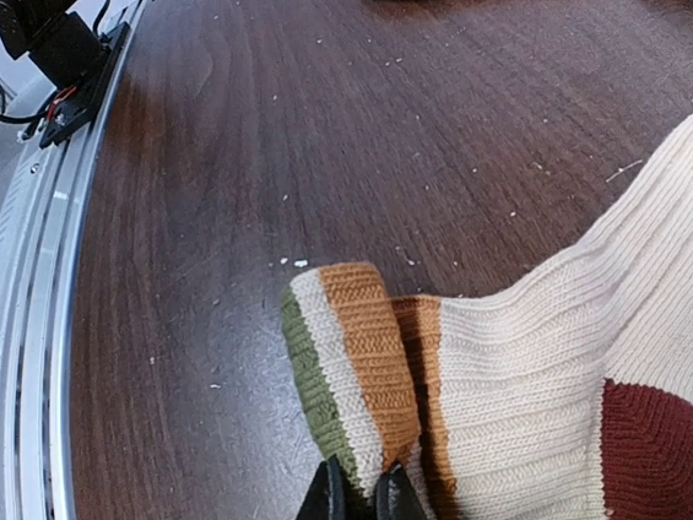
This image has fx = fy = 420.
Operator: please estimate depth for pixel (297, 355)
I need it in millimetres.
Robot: I'd say 94 millimetres.
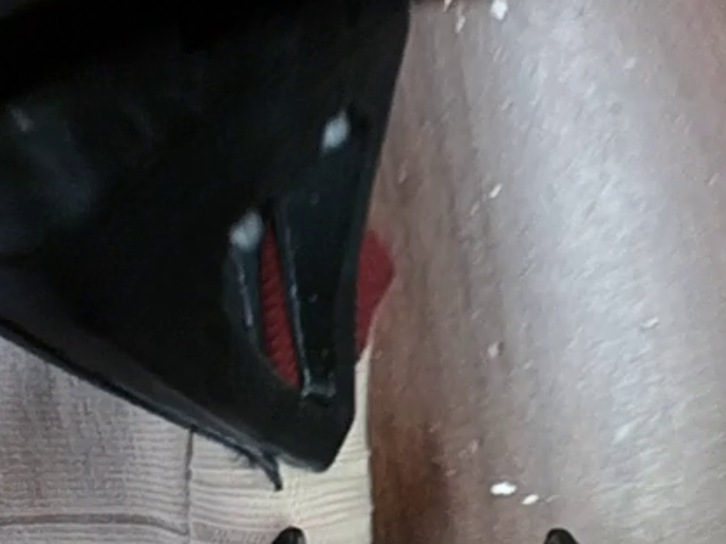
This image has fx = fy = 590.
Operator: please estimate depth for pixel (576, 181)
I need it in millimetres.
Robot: I'd say 130 millimetres.
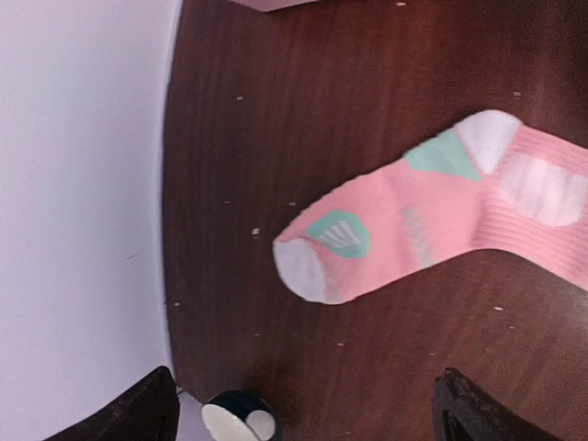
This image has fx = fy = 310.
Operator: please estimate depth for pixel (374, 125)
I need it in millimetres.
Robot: I'd say 229 millimetres.
